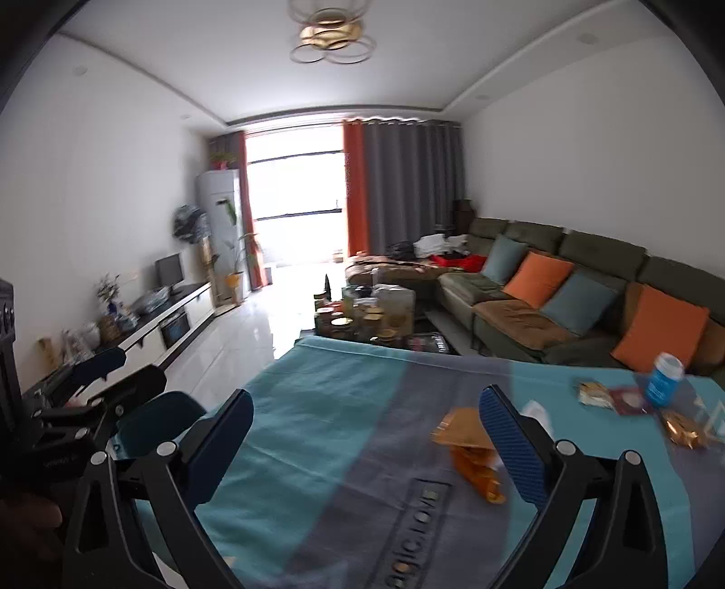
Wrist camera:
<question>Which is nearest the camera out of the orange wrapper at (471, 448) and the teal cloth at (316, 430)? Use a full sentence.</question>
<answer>Comparing how far the orange wrapper at (471, 448) and the teal cloth at (316, 430) are from the camera, the nearer is the orange wrapper.</answer>
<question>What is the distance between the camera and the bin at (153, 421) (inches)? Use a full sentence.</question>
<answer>In camera coordinates, the bin at (153, 421) has a depth of 16in.</answer>
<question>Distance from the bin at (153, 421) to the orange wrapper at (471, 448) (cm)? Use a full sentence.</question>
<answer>The Euclidean distance from the orange wrapper at (471, 448) to the bin at (153, 421) measures 57cm.</answer>
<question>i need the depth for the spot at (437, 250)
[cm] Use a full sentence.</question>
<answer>The spot at (437, 250) has a depth from the camera of 292cm.</answer>
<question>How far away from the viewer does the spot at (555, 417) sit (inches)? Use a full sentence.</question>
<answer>Along the camera's viewing axis, the spot at (555, 417) is 11in out.</answer>
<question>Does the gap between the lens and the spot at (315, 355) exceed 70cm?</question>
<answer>No</answer>
